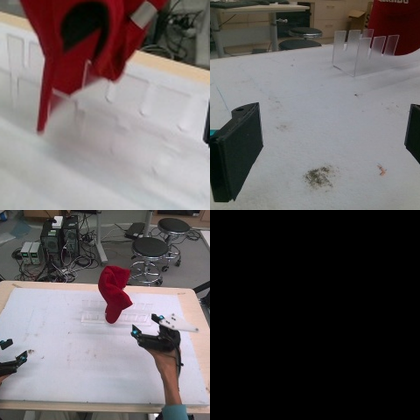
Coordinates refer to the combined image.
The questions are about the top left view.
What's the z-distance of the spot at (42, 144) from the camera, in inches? 12.5 inches from the camera.
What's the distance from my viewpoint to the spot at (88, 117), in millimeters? Looks like 271 millimeters.
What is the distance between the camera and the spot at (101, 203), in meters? That's 0.273 meters.
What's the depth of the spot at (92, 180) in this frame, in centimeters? Around 29.0 centimeters.
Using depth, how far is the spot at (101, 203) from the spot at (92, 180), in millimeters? Approximately 24 millimeters.
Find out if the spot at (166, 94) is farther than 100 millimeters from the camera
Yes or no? Yes.
